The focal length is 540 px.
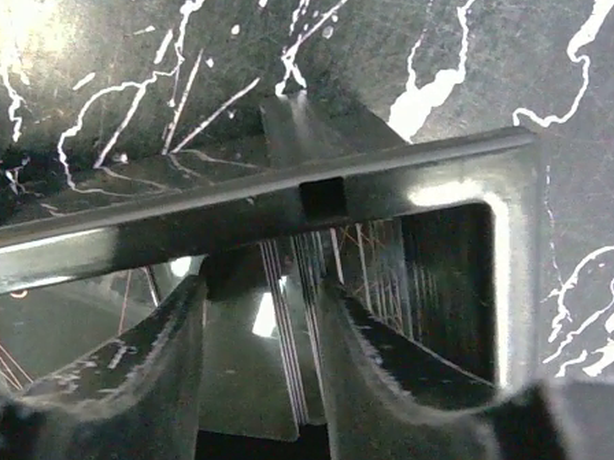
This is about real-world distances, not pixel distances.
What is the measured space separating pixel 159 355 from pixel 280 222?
0.101 ft

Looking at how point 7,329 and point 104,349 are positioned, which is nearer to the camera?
point 104,349

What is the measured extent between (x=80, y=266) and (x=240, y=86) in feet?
0.276

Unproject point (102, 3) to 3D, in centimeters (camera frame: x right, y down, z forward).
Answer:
(-5.4, -6.0, 13.8)

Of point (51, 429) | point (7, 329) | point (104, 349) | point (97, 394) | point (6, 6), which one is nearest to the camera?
point (51, 429)

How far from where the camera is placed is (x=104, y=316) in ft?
0.532

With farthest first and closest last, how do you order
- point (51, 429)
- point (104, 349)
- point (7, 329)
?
point (7, 329)
point (104, 349)
point (51, 429)

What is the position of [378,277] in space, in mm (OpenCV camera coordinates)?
(21, 14, 161)

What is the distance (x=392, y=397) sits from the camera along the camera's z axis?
6.9cm

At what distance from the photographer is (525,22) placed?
0.504 feet

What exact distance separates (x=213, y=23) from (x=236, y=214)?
83mm

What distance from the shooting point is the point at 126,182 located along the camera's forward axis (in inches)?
5.19

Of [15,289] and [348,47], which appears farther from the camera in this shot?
[348,47]

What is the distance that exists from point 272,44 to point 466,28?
0.055m

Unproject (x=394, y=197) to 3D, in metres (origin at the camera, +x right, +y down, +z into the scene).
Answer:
(0.013, -0.005, 0.083)

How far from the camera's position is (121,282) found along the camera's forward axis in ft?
0.518

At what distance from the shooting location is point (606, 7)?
155mm

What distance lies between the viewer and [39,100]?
0.476 ft

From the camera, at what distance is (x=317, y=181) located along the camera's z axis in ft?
0.263

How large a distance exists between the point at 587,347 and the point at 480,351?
0.119 meters

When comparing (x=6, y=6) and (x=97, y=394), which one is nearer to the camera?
(x=97, y=394)

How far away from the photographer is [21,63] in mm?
141

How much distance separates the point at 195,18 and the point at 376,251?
0.270 feet
